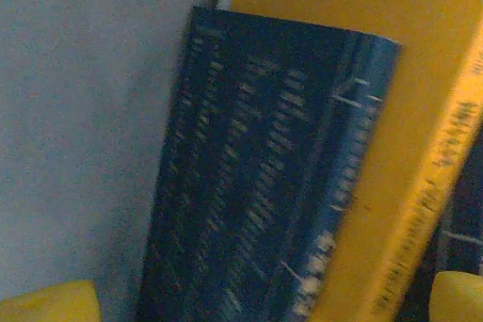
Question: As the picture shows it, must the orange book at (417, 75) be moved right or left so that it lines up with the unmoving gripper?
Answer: left

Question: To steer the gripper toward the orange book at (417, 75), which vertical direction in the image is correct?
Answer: up

